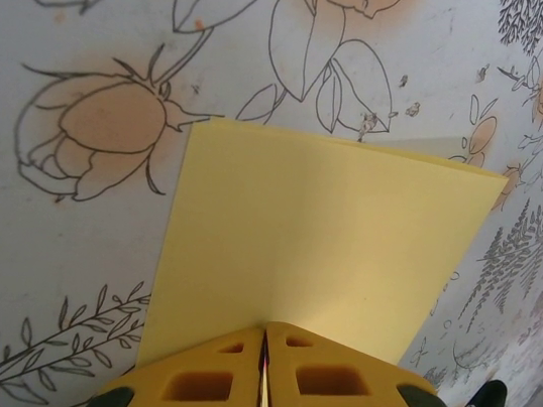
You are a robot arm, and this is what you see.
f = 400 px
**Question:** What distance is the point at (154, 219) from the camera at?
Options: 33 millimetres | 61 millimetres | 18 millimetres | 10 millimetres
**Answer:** 61 millimetres

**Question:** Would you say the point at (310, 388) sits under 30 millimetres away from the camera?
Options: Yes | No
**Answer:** No

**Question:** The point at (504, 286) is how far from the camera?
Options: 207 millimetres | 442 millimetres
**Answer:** 207 millimetres

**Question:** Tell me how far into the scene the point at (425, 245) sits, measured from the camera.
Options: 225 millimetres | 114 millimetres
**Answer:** 114 millimetres

